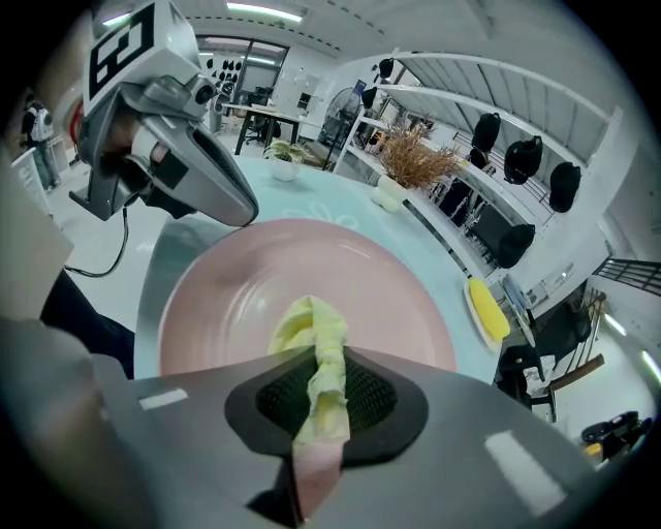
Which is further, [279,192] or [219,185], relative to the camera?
[279,192]

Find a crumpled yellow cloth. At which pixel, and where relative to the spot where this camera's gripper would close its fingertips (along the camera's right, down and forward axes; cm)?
(314,331), offset (-0.5, -0.6, 0.3)

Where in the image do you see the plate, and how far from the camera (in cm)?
[298,262], 16.3 cm

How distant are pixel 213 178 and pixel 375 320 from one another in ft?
0.609

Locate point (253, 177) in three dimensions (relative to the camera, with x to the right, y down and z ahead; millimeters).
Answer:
(-148, -174, 260)

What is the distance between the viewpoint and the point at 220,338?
92mm

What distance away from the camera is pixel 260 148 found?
93.44 inches

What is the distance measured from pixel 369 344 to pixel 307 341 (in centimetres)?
6.4

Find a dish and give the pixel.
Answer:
(478, 322)

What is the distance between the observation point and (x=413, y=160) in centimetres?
29.0

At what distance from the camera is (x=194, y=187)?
0.245ft

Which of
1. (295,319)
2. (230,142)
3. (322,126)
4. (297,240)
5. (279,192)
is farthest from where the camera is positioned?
(322,126)

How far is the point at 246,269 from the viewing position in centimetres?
12.3

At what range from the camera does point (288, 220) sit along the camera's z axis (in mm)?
153

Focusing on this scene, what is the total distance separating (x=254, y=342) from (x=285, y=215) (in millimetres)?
179

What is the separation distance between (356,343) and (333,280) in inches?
2.74

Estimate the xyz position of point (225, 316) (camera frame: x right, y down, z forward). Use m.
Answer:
(-0.078, 0.037, 0.101)

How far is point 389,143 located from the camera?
310mm

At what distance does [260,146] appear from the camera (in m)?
2.456

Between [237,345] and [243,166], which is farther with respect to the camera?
[243,166]
